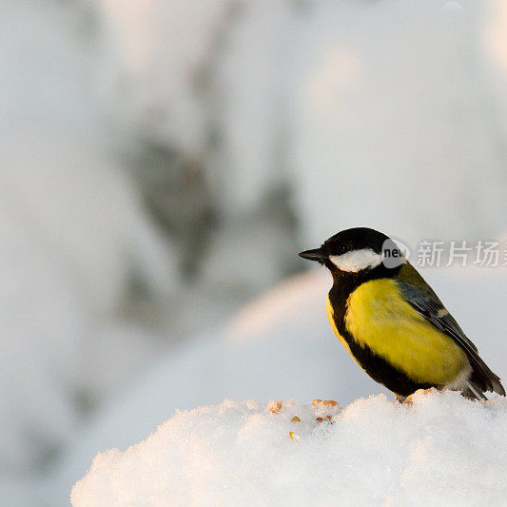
For the log: distance between the bird located at (396, 319) and point (279, 436)? Tell me briefly.
Answer: About 13.4 cm.
i need the depth for the bird
Tell me briefly.
Answer: Somewhere near 57.3 cm.
Estimate the camera's range to point (456, 351). Tell me briefly.
Answer: 59.2 cm, roughly.
point (458, 345) further than 100 cm from cam
Write 1 for yes and 0 for no.
Answer: 0
